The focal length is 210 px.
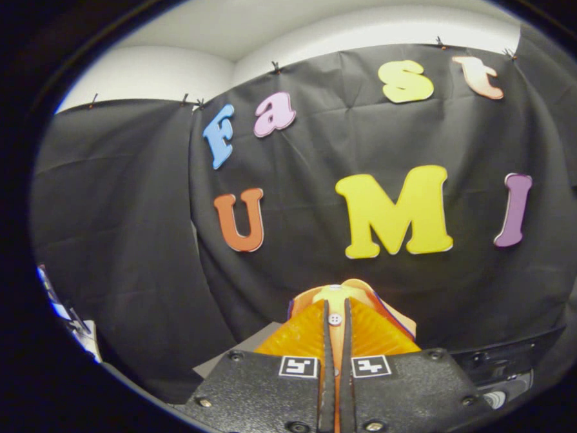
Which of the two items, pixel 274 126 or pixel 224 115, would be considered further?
pixel 224 115

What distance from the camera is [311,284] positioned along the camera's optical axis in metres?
0.775

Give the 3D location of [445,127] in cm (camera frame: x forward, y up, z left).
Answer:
(46.6, 34.4, -48.3)

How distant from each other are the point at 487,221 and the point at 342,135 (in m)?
0.601

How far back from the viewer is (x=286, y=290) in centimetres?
84.3

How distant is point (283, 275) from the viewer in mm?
838

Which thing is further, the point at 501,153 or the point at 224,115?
the point at 224,115

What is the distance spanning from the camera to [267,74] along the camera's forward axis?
31.85 inches

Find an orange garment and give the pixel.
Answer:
(366, 334)

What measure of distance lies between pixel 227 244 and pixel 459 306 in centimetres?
107.0

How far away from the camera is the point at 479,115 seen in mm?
380

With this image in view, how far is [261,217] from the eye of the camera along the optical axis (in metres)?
0.863

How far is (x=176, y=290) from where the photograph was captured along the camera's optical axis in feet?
2.887

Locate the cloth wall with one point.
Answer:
(127, 228)

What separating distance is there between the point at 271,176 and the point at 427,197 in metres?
0.583

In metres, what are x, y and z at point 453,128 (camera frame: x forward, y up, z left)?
(0.451, 0.339, -0.506)

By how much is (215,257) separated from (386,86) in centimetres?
116.1

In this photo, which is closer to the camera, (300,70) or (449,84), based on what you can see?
(449,84)

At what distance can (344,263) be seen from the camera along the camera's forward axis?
69.3cm
